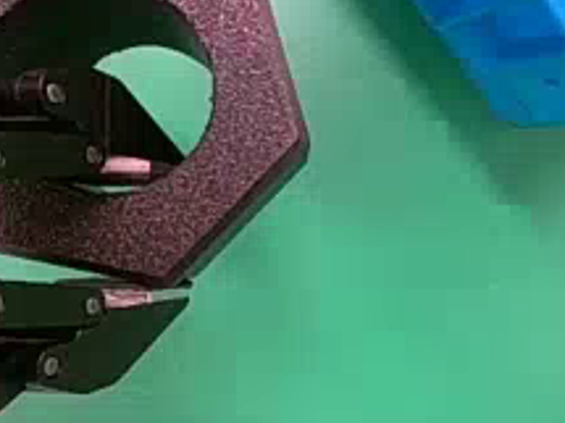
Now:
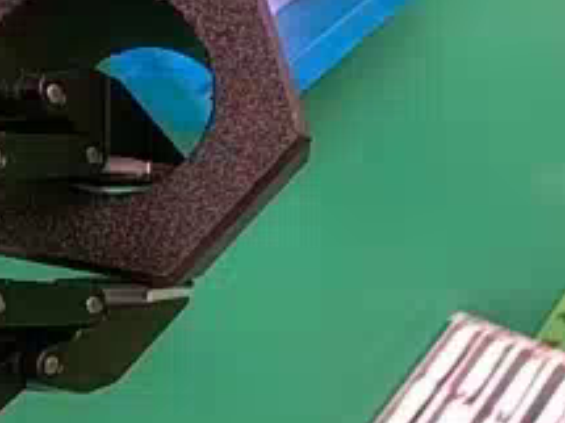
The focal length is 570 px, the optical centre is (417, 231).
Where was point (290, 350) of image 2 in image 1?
out of view
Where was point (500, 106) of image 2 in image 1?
out of view
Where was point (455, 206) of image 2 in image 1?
out of view
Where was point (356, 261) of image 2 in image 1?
out of view
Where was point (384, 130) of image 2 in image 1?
out of view
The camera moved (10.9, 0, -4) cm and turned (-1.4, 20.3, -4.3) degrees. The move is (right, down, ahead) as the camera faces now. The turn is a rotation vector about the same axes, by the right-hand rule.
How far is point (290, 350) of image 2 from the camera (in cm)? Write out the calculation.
Match in image 1: out of view, so can't triangulate
Depth by eye ≈ 49.5 cm
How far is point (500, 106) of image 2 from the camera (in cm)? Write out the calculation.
Match in image 1: out of view, so can't triangulate
Depth by eye ≈ 61.9 cm
